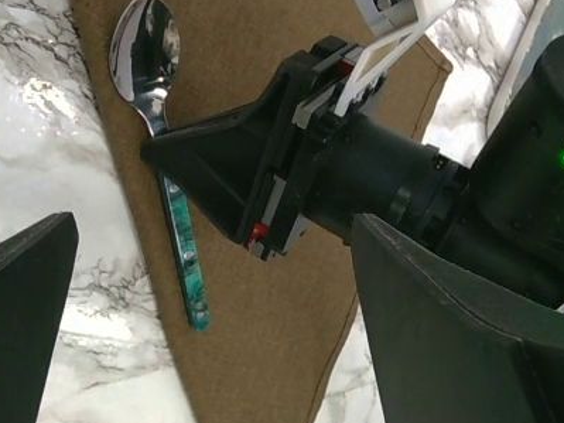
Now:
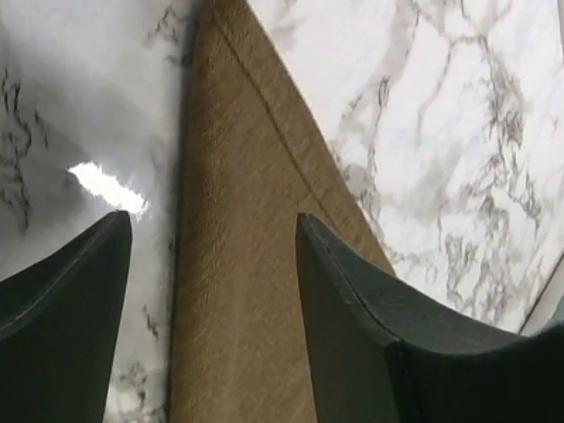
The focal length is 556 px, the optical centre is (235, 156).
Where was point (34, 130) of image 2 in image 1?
out of view
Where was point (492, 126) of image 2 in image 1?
out of view
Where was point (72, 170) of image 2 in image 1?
out of view
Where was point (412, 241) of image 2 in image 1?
out of view
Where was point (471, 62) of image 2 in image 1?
out of view
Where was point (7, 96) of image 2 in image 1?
out of view
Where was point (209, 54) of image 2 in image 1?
out of view
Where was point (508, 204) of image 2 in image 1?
out of view
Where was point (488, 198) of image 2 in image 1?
out of view
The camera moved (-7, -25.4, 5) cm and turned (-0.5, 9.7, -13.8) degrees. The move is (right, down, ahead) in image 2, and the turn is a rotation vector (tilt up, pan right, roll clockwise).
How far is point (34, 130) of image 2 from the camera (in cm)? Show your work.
Match in image 1: out of view, so can't triangulate
Depth ≈ 13.8 cm
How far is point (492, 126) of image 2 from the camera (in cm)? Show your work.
Match in image 1: out of view, so can't triangulate
Depth ≈ 34.2 cm
